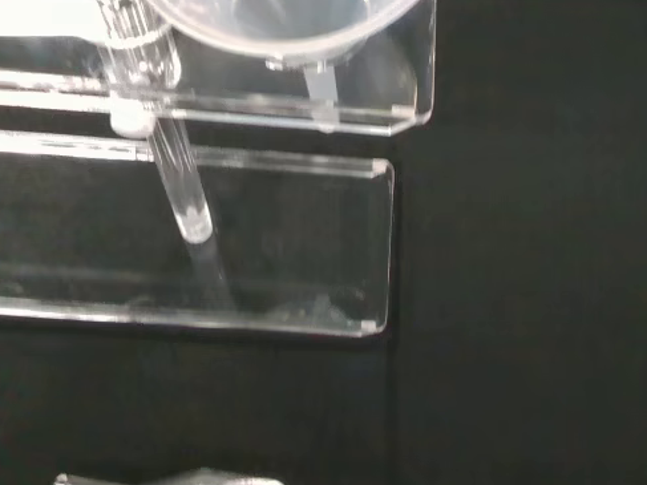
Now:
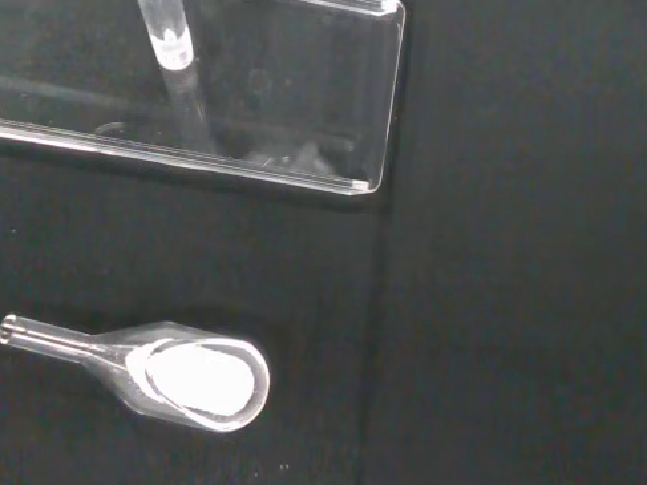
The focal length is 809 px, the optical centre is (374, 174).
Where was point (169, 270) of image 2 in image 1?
[201, 423]
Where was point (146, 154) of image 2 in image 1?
[175, 318]
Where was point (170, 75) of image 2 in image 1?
[193, 246]
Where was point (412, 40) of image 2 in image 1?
[403, 194]
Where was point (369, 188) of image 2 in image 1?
[377, 327]
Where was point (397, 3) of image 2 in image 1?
[386, 163]
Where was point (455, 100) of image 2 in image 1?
[444, 243]
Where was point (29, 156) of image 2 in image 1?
[73, 331]
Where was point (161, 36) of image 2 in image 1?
[184, 214]
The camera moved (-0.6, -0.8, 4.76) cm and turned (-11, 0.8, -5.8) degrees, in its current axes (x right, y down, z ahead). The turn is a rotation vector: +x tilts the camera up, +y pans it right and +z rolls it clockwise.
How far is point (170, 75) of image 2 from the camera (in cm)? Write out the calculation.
In image 1: (193, 246)
Lens distortion: small
Corrected for the turn = (193, 246) rotated by (11, -0.8, 5.8) degrees = (182, 71)
Parallax in x = 182 - 170 = 12 px
Pixels from centre = 182 - 374 = -192 px
Depth = (focal length × move right - pixels from centre × move ahead) / parallax = (809 × (-0.6) - (-192) × 4.76) / 12 = (-485.4 - (-913.92)) / 12 = 428.52 / 12 = 35.7 cm
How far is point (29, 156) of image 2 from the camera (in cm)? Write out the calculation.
In image 1: (73, 331)
Lens distortion: small
Corrected for the turn = (73, 331) rotated by (11, -0.8, 5.8) degrees = (58, 143)
Parallax in x = 58 - 29 = 29 px
Pixels from centre = 58 - 374 = -316 px
Depth = (focal length × move right - pixels from centre × move ahead) / parallax = (809 × (-0.6) - (-316) × 4.76) / 29 = (-485.4 - (-1504.16)) / 29 = 1018.76 / 29 = 35.1 cm
